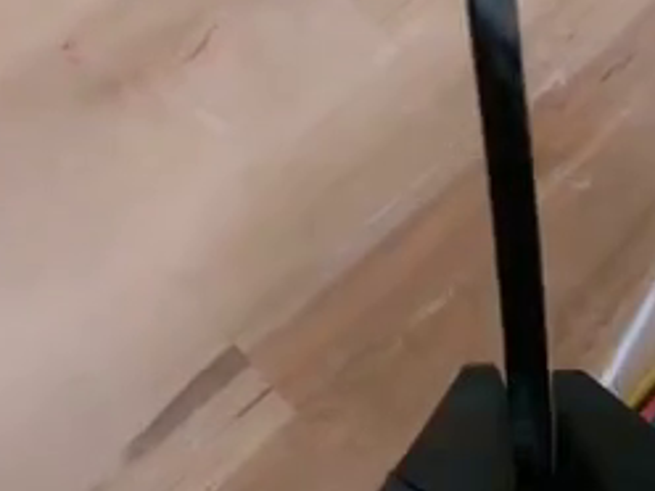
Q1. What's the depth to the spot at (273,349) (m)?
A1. 0.168 m

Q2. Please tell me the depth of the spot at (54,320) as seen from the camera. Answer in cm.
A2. 16.1 cm

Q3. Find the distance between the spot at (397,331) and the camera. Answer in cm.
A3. 17.6 cm

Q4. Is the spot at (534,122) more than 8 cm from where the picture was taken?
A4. yes

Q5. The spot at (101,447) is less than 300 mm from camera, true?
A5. yes

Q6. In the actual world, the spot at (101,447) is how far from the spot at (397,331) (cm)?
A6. 6.0 cm

